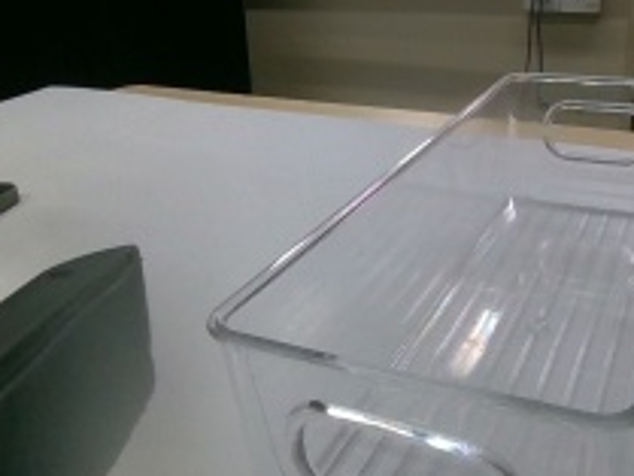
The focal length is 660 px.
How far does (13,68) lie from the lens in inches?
49.71

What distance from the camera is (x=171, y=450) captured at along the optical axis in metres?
0.23

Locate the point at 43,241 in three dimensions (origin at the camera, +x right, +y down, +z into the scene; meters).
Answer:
(-0.147, 0.001, 0.384)

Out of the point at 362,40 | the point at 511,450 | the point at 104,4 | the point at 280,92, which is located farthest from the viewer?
the point at 280,92

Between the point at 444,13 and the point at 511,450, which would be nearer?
the point at 511,450

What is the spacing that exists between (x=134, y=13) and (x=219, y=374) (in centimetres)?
141.4

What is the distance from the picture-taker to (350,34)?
1.72 meters

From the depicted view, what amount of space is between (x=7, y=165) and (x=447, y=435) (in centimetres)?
45.9

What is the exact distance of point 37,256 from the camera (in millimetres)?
369

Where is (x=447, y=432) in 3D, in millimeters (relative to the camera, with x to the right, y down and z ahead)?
(28, 41, 137)

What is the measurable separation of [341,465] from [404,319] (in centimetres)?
7.3

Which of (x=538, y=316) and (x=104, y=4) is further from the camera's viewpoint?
(x=104, y=4)

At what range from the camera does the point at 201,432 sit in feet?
0.76

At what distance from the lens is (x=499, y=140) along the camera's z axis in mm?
334

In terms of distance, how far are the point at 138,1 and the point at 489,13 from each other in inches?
31.39

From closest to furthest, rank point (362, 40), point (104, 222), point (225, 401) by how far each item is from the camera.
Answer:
point (225, 401)
point (104, 222)
point (362, 40)

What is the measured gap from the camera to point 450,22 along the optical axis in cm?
155.5

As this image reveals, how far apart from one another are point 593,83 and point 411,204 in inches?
5.51

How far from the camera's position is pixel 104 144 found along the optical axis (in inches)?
21.05

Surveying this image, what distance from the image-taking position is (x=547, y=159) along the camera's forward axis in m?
0.35

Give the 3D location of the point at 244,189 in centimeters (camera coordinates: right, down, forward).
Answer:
(-4.4, -3.1, 42.5)

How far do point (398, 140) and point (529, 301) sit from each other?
0.23 m

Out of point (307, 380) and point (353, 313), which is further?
point (353, 313)
